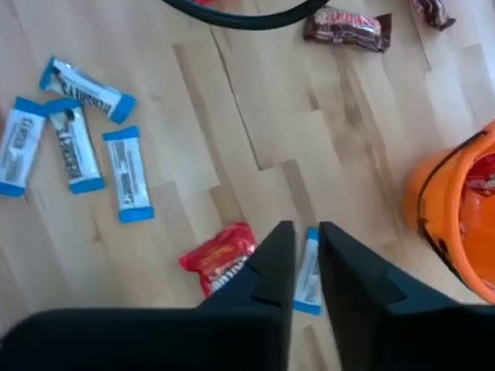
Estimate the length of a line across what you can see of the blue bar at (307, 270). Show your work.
Actual size ~ 9.0 cm
Edge pixels: (307, 229), (307, 311)
Size in pixels = 311 - 229 = 82 px
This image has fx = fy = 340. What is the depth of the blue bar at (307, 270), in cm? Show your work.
Depth = focal length * actual size / size in pixels = 340 * 9.0 / 82 = 37.3 cm
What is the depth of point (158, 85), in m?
0.348
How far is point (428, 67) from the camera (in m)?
0.394
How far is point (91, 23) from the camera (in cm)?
33.6
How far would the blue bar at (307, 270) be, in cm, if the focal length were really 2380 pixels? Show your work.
Depth = focal length * actual size / size in pixels = 2380 * 9.0 / 82 = 261.2 cm
